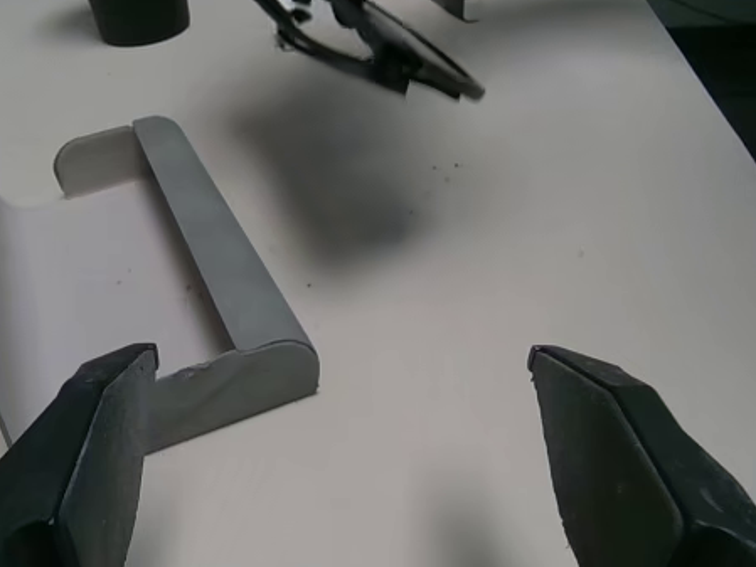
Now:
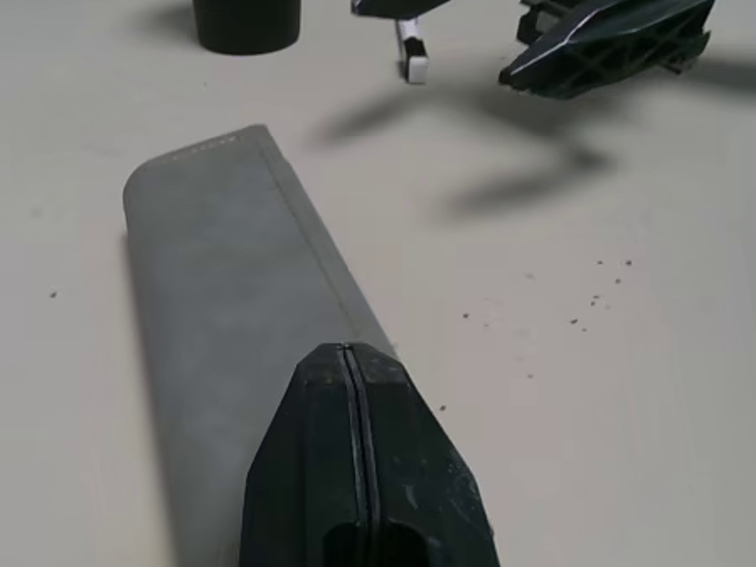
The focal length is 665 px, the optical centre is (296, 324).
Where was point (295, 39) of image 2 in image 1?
[186, 26]
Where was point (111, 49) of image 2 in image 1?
[23, 54]
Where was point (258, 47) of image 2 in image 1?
[154, 37]
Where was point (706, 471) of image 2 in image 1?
[501, 303]
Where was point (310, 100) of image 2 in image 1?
[202, 76]
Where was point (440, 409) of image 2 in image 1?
[307, 290]
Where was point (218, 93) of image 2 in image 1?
[121, 80]
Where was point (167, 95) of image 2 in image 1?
[77, 87]
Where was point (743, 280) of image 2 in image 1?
[544, 170]
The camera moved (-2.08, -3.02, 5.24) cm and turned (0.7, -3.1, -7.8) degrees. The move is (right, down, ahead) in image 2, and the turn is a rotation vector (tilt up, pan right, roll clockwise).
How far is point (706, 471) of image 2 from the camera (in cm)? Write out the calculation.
In image 1: (501, 303)
Lens distortion: small
Corrected for the turn = (501, 303) rotated by (-0.7, 3.1, 7.8) degrees = (541, 342)
Disparity in x = 541 − 706 = -165 px
Pixels from centre = 541 − 296 = 245 px
Depth = (focal length × move right − pixels from centre × move ahead) / disparity = (665 × (-2.08) − 245 × 5.24) / (-165) = (-1383.2 − 1283.8) / (-165) = -2667 / (-165) = 16.2 cm
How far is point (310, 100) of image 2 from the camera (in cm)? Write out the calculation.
In image 1: (202, 76)
Lens distortion: small
Corrected for the turn = (202, 76) rotated by (-0.7, 3.1, 7.8) degrees = (272, 78)
Disparity in x = 272 − 310 = -38 px
Pixels from centre = 272 − 296 = -24 px
Depth = (focal length × move right − pixels from centre × move ahead) / disparity = (665 × (-2.08) − (-24) × 5.24) / (-38) = (-1383.2 − (-125.76)) / (-38) = -1257.44 / (-38) = 33.1 cm
